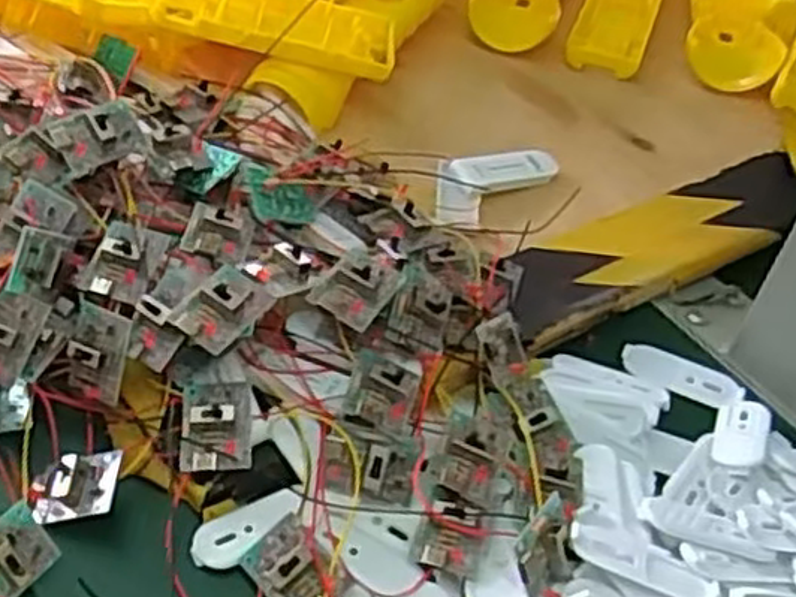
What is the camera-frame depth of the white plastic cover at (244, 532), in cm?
36.0
